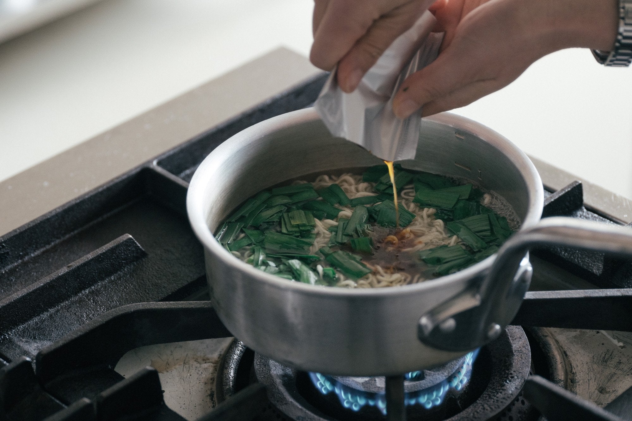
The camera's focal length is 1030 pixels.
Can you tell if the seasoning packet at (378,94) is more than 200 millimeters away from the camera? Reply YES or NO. YES.
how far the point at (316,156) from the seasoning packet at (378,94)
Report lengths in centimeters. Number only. 8
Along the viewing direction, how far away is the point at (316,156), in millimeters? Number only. 589
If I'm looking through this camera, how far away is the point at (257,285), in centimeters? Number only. 45
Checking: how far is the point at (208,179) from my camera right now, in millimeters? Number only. 509
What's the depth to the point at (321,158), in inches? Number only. 23
